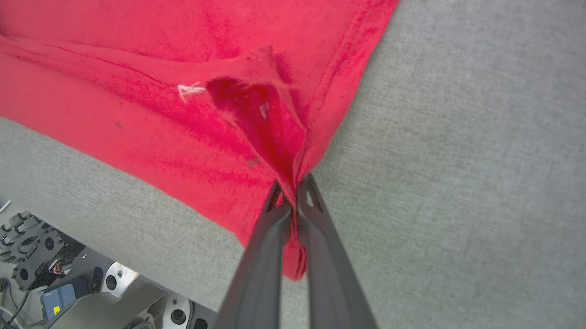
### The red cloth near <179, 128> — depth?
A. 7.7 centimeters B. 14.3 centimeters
B. 14.3 centimeters

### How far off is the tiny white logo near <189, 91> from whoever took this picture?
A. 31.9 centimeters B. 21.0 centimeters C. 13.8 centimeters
C. 13.8 centimeters

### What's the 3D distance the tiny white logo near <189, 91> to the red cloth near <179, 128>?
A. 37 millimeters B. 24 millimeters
B. 24 millimeters

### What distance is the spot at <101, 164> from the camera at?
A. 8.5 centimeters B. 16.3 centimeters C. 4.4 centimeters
B. 16.3 centimeters

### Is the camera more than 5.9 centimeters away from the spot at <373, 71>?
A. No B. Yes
B. Yes

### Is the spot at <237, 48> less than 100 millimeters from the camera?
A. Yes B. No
B. No

